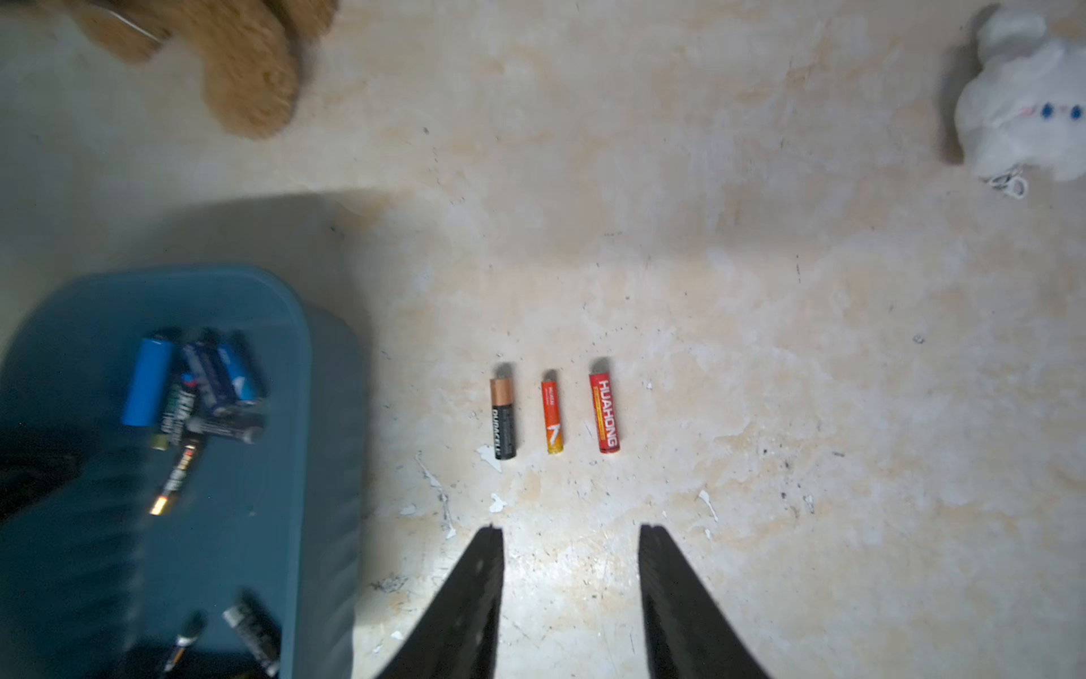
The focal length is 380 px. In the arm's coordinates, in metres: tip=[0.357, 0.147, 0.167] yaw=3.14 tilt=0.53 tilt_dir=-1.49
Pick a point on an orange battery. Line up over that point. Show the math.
Orange battery: pixel (552, 418)
Spot straight below the gripper: (572, 434)
Error right in the image ~ -0.012 m
Error up in the image ~ 0.012 m
Image right, in the arm's axes = (cos(yaw), sin(yaw)) = (cos(3.14), sin(3.14)) = (-1.000, 0.002)
Image up, in the arm's axes = (-sin(yaw), cos(yaw)) = (-0.002, -1.000)
Move = error right * image right + error up * image up = -0.012 * (-1.000, 0.002) + 0.012 * (-0.002, -1.000) = (0.012, -0.012) m
Target = tip + move = (0.357, 0.147) + (0.012, -0.012) = (0.369, 0.135) m
Distance to move = sqrt(0.012**2 + (-0.012)**2) = 0.017 m
Already lined up (within 0.02 m)? 0.017 < 0.02, so yes
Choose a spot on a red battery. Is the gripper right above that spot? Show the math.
Red battery: pixel (601, 380)
Spot straight below the gripper: (572, 434)
Error right in the image ~ 0.018 m
Error up in the image ~ 0.034 m
Image right, in the arm's axes = (cos(yaw), sin(yaw)) = (cos(3.14), sin(3.14)) = (-1.000, 0.002)
Image up, in the arm's axes = (-sin(yaw), cos(yaw)) = (-0.002, -1.000)
Move = error right * image right + error up * image up = 0.018 * (-1.000, 0.002) + 0.034 * (-0.002, -1.000) = (-0.018, -0.034) m
Target = tip + move = (0.357, 0.147) + (-0.018, -0.034) = (0.339, 0.113) m
Distance to move = sqrt((-0.018)**2 + (-0.034)**2) = 0.038 m
Lined up (within 0.02 m)? 0.038 >= 0.02, so no
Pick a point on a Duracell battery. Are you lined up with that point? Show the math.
Duracell battery: pixel (503, 383)
Spot straight below the gripper: (572, 434)
Error right in the image ~ -0.043 m
Error up in the image ~ 0.032 m
Image right, in the arm's axes = (cos(yaw), sin(yaw)) = (cos(3.14), sin(3.14)) = (-1.000, 0.002)
Image up, in the arm's axes = (-sin(yaw), cos(yaw)) = (-0.002, -1.000)
Move = error right * image right + error up * image up = -0.043 * (-1.000, 0.002) + 0.032 * (-0.002, -1.000) = (0.043, -0.032) m
Target = tip + move = (0.357, 0.147) + (0.043, -0.032) = (0.400, 0.115) m
Distance to move = sqrt(0.043**2 + (-0.032)**2) = 0.054 m
Lined up (within 0.02 m)? 0.054 >= 0.02, so no
